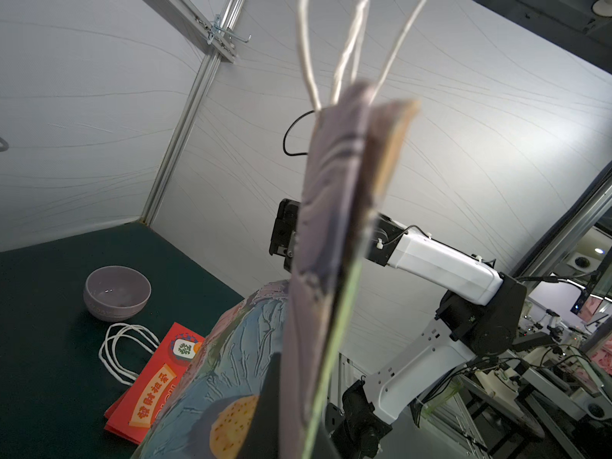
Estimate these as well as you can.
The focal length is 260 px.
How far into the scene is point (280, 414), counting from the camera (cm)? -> 7.3
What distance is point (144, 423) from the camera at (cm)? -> 36.9
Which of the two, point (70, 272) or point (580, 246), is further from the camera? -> point (580, 246)
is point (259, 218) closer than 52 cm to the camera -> No.
